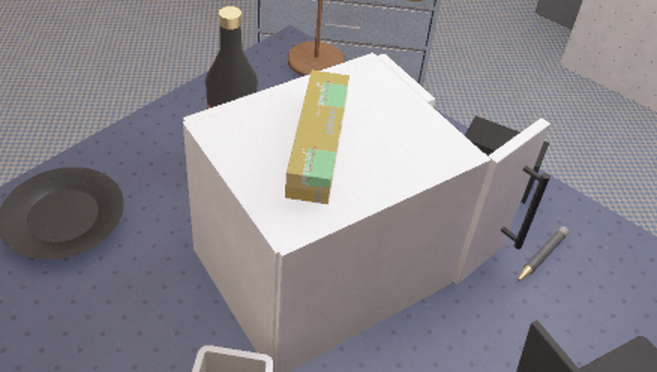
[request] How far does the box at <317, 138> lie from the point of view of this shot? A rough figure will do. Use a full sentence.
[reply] The depth at the box at <317, 138> is 795 mm.
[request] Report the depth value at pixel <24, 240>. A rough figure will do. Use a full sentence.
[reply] Pixel <24, 240> sits 1012 mm from the camera.
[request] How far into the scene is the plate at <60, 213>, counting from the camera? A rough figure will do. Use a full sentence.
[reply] The picture puts the plate at <60, 213> at a depth of 1059 mm.
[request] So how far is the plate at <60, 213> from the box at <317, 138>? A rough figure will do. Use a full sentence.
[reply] The plate at <60, 213> and the box at <317, 138> sit about 480 mm from each other.
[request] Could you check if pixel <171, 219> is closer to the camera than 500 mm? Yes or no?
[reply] No.
